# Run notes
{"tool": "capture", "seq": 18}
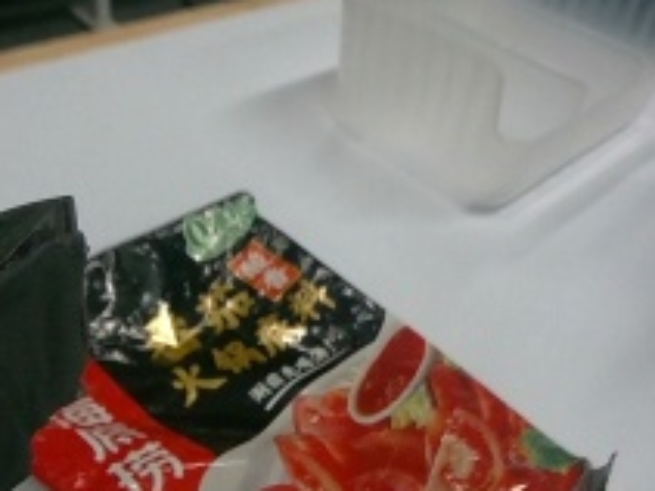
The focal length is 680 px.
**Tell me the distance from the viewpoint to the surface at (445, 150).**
~369 mm

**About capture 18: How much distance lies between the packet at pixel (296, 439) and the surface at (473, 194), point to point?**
~197 mm

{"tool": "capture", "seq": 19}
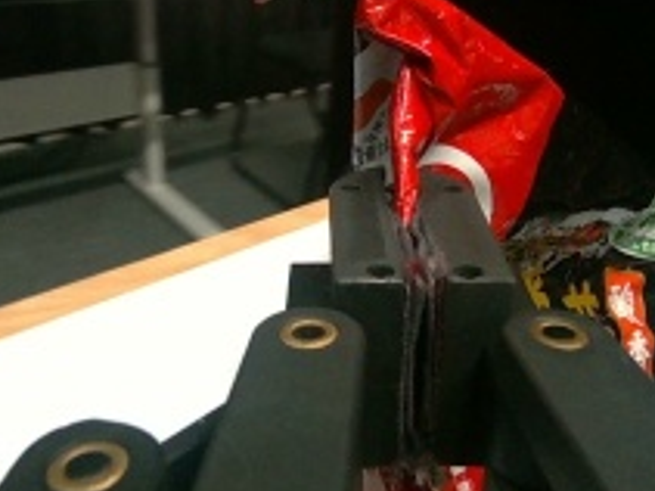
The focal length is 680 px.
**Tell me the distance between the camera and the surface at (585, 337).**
~74 mm

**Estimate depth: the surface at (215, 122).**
~2642 mm

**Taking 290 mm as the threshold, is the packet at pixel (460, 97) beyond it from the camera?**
no

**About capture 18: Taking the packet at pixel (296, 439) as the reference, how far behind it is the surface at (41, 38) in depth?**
~1608 mm

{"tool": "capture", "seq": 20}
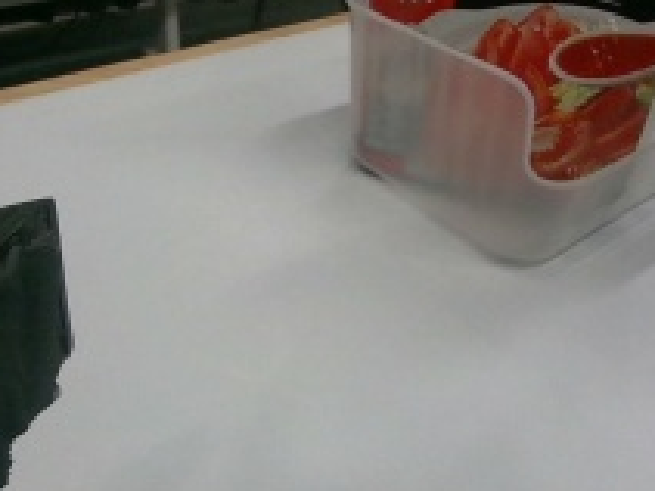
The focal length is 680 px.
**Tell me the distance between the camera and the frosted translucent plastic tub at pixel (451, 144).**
~298 mm

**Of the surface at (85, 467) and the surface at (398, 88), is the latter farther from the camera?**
yes

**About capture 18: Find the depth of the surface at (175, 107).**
~425 mm

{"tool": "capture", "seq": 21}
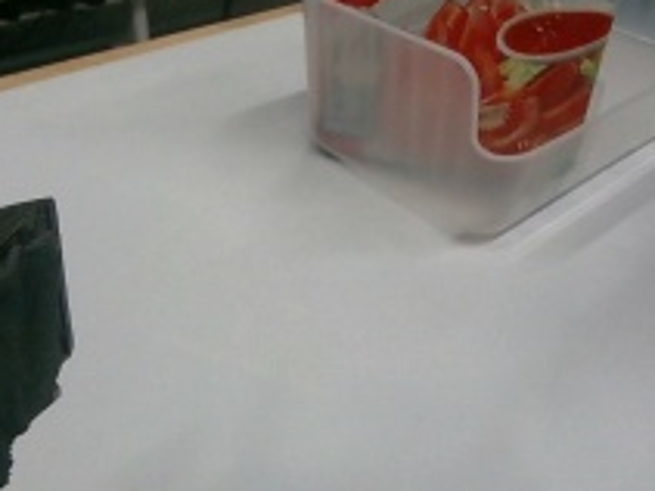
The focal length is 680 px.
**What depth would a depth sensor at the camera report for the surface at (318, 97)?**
~348 mm

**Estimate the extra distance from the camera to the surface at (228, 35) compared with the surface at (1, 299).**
~432 mm

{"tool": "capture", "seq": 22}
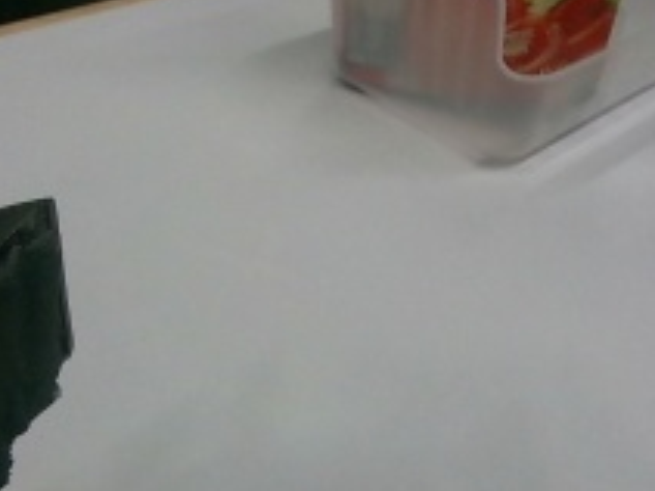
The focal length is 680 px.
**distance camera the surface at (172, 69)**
~389 mm

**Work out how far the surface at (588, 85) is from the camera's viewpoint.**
~320 mm

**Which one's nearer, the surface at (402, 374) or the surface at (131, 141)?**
the surface at (402, 374)

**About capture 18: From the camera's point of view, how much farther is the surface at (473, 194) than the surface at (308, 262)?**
~83 mm

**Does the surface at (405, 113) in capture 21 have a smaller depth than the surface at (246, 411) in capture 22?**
no

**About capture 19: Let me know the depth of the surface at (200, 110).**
~2670 mm

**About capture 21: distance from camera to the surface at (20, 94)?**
~416 mm

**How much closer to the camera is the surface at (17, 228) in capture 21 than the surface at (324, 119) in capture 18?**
357 mm

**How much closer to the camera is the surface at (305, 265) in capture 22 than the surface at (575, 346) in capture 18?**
45 mm

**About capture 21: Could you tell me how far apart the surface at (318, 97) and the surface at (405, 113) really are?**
~63 mm

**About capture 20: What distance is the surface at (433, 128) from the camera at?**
~303 mm

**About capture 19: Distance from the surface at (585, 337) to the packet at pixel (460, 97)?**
~58 mm

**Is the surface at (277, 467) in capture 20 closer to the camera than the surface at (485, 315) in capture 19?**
no

